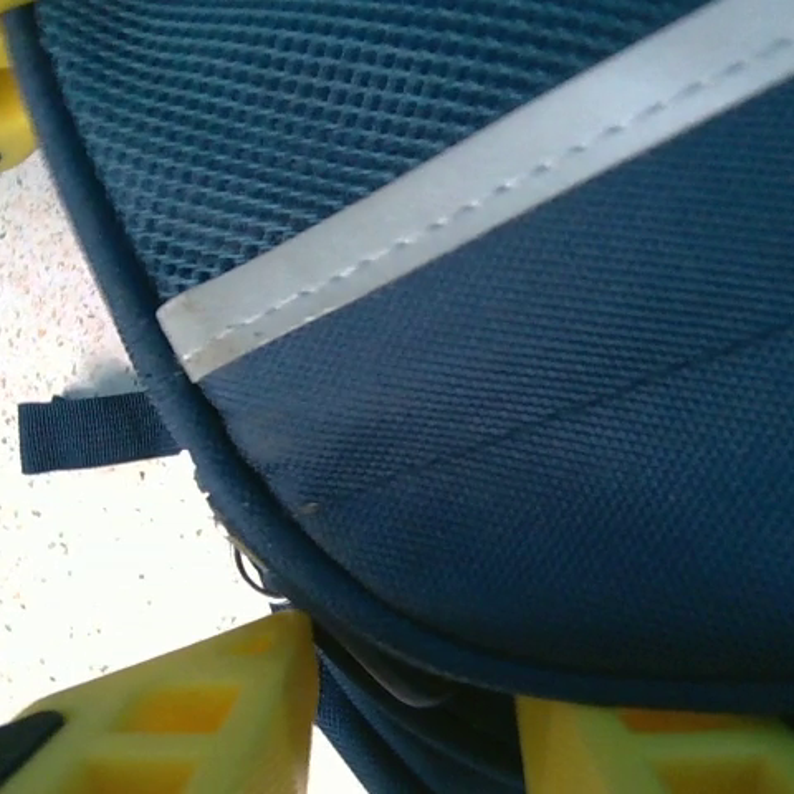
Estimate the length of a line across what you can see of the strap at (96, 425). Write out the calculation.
Actual size ≈ 2.5 cm
Edge pixels: (94, 397), (101, 466)
Size in pixels = √((101 - 94)² + (466 - 397)²) = 69 px
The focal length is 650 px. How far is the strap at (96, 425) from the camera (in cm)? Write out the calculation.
Distance from the camera = focal length · actual size / size in pixels = 650 · 2.5 / 69 = 23.6 cm
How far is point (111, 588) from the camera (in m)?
0.228
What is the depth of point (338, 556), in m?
0.074
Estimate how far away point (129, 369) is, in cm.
24.1
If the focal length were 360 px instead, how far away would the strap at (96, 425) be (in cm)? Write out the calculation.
Distance from the camera = focal length · actual size / size in pixels = 360 · 2.5 / 69 = 13.0 cm
